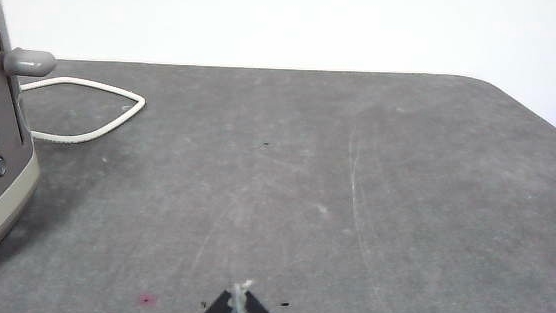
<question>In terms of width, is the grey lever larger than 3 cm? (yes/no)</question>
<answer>no</answer>
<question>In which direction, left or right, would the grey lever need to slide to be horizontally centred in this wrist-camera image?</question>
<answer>right</answer>
